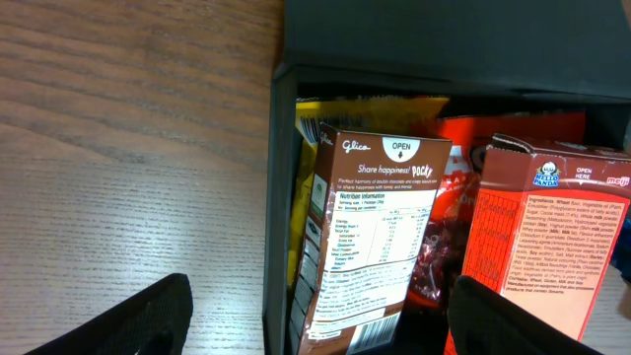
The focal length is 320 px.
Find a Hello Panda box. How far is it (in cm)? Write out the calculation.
Position in the image: (553, 201)
Endpoints: (473, 219), (612, 248)
Size in the image = √((612 - 473)² + (248 - 219)²) = 142 px
Real size ≈ 8.0 cm
Depth = focal length · real size / size in the image = 320 · 8.0 / 142 = 18.0 cm
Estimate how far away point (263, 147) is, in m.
0.22
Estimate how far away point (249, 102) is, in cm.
21.0
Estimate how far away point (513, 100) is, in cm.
18.8
